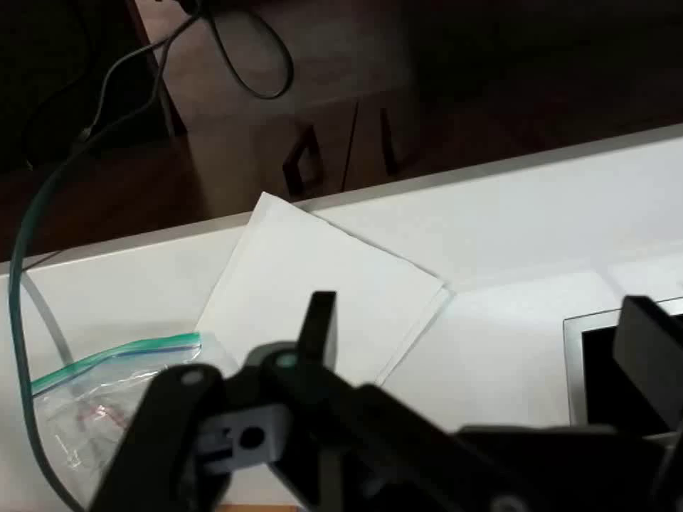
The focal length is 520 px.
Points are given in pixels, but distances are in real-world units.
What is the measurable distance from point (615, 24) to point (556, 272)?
37.05 inches

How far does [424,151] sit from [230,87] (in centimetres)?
75.3

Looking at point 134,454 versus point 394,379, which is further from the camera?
point 394,379

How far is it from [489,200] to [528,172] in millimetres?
39

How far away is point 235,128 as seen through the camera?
1282 millimetres

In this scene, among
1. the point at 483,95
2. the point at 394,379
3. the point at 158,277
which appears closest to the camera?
the point at 158,277

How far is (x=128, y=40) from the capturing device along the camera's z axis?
1.21 metres

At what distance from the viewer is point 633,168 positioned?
41.7cm

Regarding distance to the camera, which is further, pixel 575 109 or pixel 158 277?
pixel 575 109

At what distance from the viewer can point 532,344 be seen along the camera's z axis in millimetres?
498

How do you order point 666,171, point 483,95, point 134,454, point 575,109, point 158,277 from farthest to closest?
point 483,95
point 575,109
point 158,277
point 666,171
point 134,454

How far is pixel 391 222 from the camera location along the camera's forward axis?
0.45 m

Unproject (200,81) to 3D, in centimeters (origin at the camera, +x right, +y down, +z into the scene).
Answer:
(-32.6, -40.6, 124.3)

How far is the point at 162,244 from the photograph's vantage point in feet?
1.54

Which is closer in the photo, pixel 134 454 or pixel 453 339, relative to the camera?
pixel 134 454

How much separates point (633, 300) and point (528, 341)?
372mm

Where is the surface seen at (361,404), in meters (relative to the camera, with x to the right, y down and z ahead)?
(0.004, 0.027, 0.093)

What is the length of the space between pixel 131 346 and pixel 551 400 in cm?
41.9

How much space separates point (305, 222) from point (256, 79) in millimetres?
888

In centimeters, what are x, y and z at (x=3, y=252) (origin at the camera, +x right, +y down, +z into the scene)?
(-36.2, -0.4, 58.9)

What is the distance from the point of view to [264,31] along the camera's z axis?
1187mm

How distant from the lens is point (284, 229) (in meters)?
0.45

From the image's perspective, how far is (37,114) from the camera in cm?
128.9
